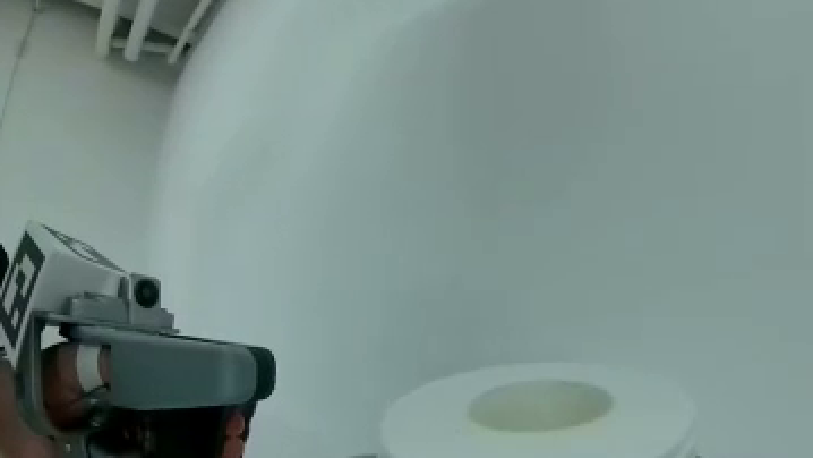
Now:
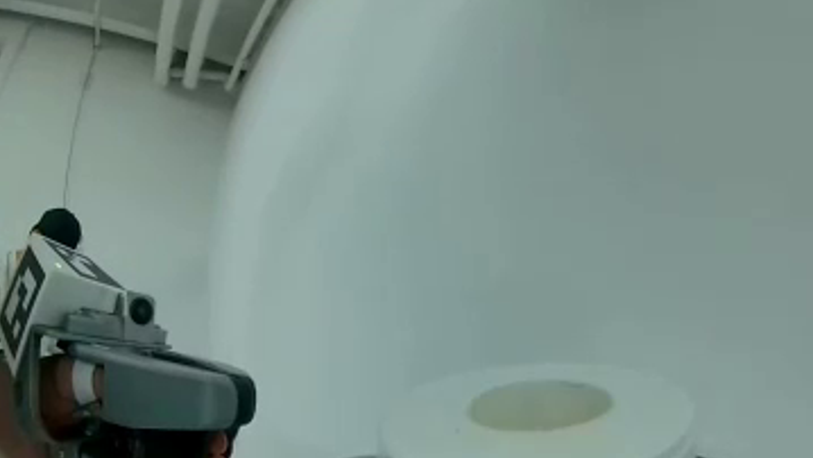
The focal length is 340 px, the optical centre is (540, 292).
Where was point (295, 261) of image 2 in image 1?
[254, 253]
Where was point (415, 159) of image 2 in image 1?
[416, 148]
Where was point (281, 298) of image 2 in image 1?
[236, 293]
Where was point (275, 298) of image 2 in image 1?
[227, 293]
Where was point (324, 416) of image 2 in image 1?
[297, 424]
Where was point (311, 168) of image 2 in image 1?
[275, 150]
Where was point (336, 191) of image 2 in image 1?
[310, 176]
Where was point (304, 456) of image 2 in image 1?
out of view
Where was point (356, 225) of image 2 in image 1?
[338, 215]
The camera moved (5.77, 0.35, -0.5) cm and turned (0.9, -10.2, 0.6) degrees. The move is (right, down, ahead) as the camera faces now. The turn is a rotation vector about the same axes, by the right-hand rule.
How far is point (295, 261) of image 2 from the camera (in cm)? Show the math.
Same point in image 1: (254, 253)
Lens distortion: too large to triangulate
Depth ≈ 46.4 cm
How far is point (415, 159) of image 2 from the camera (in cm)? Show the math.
Same point in image 1: (416, 148)
Lens distortion: too large to triangulate
Depth ≈ 29.8 cm
